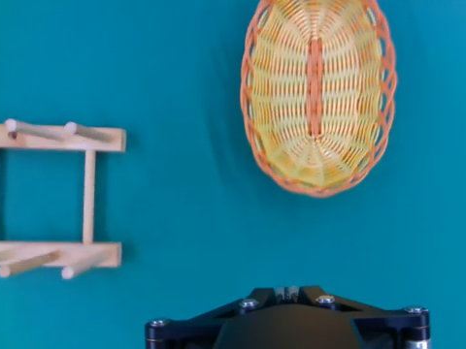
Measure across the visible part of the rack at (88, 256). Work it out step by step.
Actual size: about 12.7 cm
Edges: (49, 265), (52, 126)
Apparent size = sqrt((52 - 49)^2 + (265 - 126)^2) = 139 px
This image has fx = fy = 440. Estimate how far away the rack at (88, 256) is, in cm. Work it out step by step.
Depth = focal length * actual size / apparent size = 440 * 12.7 / 139 = 40.2 cm
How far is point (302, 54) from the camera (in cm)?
44.8
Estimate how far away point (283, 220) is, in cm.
45.4
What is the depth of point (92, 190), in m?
0.430
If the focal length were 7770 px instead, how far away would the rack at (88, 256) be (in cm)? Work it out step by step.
Depth = focal length * actual size / apparent size = 7770 * 12.7 / 139 = 709.9 cm
